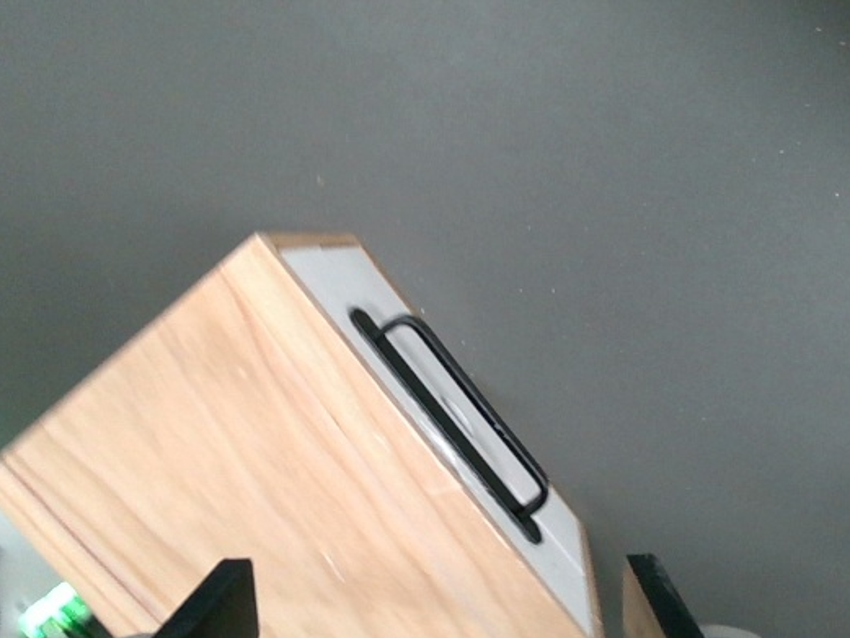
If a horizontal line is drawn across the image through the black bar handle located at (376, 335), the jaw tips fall below it.
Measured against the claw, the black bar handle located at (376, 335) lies left.
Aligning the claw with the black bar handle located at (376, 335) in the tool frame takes 0.059 meters left and 0.056 meters up.
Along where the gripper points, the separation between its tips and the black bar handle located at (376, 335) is 0.258 meters.
